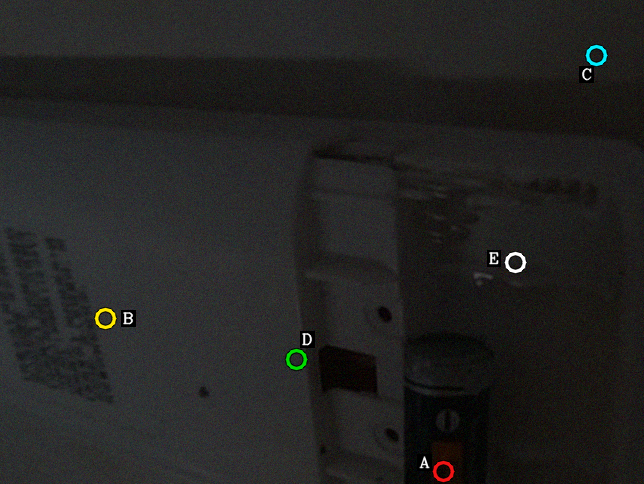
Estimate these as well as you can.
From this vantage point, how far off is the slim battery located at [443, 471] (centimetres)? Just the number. 8
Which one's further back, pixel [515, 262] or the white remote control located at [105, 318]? white remote control located at [105, 318]
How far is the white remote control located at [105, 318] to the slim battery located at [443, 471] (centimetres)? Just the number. 5
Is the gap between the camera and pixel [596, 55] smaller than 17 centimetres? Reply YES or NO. YES
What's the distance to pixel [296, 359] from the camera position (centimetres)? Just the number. 9
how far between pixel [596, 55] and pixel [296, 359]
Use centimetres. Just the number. 5
